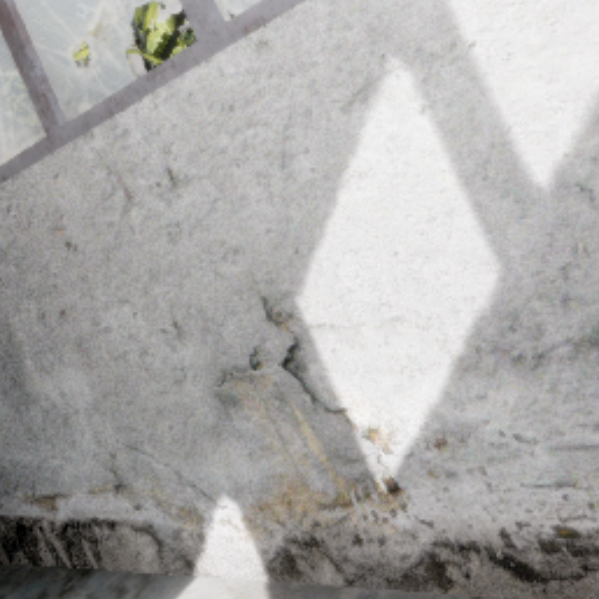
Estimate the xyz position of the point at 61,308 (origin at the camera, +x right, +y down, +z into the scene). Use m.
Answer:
(-1.47, 0.03, 4.57)

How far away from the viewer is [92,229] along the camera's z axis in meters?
4.13

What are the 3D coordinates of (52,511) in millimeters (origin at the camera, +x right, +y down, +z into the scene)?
(-1764, 1421, 5522)

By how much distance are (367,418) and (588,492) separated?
0.91 meters

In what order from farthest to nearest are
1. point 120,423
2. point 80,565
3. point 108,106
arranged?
point 80,565, point 120,423, point 108,106

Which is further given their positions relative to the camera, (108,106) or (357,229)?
(108,106)

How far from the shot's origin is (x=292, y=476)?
4.01 metres

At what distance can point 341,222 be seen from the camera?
3215mm

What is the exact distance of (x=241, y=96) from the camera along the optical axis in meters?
3.21

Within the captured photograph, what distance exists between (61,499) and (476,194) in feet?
12.6

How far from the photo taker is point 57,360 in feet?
15.7

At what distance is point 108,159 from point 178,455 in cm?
174

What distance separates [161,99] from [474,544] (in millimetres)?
2390

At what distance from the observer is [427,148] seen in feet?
9.38

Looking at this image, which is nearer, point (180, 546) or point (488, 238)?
point (488, 238)

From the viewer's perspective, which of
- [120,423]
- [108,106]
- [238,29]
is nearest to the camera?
[238,29]

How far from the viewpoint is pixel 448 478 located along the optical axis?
3478 millimetres

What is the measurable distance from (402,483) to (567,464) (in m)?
0.77

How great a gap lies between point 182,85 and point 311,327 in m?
1.27

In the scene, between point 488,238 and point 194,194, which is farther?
point 194,194

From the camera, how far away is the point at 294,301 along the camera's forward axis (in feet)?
11.6

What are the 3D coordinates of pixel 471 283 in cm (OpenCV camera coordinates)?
(65, -10, 301)

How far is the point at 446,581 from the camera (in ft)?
12.2
